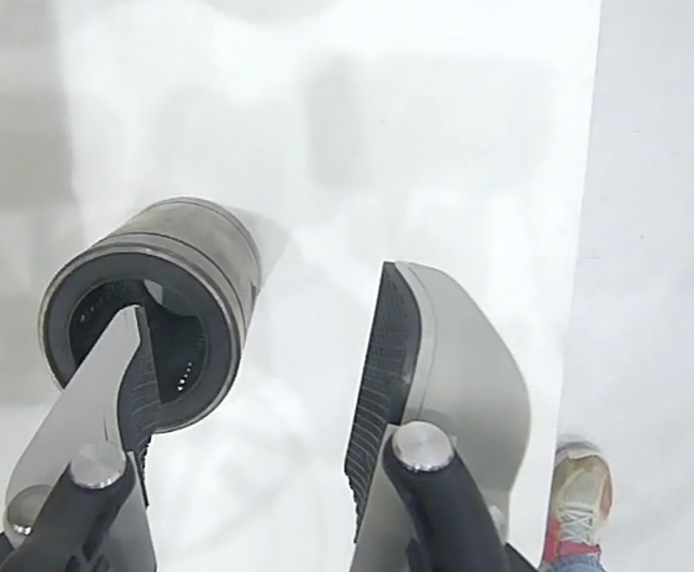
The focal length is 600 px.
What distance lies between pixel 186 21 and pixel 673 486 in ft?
3.264

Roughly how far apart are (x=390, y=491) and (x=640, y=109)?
0.837 metres

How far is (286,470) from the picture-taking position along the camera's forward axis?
0.829 ft

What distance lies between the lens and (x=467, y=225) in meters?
0.225

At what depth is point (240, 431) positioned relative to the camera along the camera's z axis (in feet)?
0.803

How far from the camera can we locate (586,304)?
0.861 metres

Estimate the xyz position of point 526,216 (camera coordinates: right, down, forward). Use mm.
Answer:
(62, -22, 225)

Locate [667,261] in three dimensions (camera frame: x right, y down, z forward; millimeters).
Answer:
(417, -24, 854)

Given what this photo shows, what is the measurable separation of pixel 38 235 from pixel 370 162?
12.5 centimetres

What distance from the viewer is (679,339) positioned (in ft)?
2.902

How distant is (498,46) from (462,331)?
139 mm

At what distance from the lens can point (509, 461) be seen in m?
0.092

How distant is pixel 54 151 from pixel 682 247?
2.767 ft

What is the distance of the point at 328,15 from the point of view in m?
0.196

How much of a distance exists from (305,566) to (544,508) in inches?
4.21

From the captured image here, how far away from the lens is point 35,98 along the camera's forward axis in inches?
7.68

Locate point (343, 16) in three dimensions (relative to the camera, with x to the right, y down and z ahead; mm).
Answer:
(-1, -86, 197)

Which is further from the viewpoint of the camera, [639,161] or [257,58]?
[639,161]

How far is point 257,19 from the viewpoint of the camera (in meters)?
0.194
